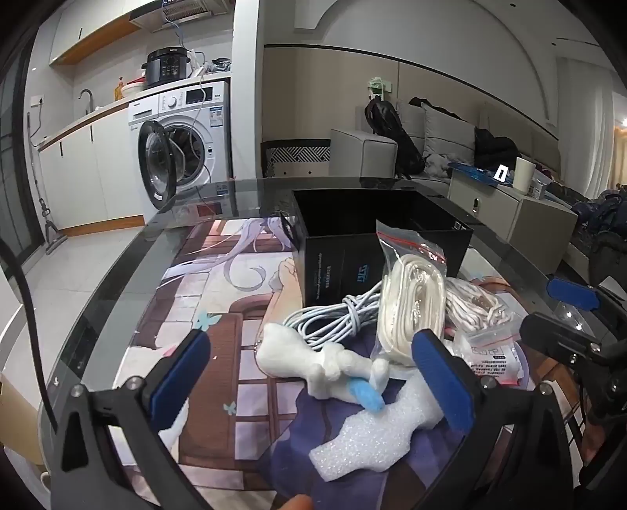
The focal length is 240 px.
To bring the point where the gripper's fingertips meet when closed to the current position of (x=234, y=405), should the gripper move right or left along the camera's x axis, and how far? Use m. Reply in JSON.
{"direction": "left", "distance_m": 0.052}

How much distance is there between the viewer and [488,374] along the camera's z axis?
122 mm

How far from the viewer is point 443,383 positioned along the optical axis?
0.238ft

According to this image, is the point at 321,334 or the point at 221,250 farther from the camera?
the point at 221,250

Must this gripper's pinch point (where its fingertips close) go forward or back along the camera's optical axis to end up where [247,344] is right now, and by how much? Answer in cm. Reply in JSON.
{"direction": "forward", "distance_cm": 5.3}

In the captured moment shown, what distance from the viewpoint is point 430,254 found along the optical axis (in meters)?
0.188

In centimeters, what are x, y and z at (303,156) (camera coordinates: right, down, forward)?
(-6.1, -80.2, 172.5)

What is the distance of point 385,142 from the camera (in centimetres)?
100.4

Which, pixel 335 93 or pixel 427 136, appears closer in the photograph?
pixel 427 136

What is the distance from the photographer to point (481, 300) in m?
0.166

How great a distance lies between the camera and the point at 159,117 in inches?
36.39

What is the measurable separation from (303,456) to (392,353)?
0.087 metres

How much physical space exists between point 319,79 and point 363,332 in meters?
1.842

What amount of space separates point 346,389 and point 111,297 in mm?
275

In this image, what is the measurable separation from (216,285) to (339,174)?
140.5 centimetres

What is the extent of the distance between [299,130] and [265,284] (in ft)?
5.594

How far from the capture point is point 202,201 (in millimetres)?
463

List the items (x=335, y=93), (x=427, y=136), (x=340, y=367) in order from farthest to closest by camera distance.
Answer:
(x=335, y=93) → (x=427, y=136) → (x=340, y=367)

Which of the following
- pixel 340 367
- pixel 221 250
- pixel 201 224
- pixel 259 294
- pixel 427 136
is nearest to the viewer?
pixel 340 367

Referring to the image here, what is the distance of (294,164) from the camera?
69.05 inches

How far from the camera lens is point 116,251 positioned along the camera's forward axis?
1141mm

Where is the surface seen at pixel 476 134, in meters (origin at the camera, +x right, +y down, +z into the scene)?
(1.212, -0.929, 1.280)

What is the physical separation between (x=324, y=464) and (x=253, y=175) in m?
1.360

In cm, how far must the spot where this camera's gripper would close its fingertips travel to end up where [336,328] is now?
5.3

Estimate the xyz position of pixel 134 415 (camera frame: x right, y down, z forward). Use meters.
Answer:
(-0.052, 0.045, 0.044)

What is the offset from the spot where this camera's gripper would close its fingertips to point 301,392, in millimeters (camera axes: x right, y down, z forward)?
(-7, 57, 19)
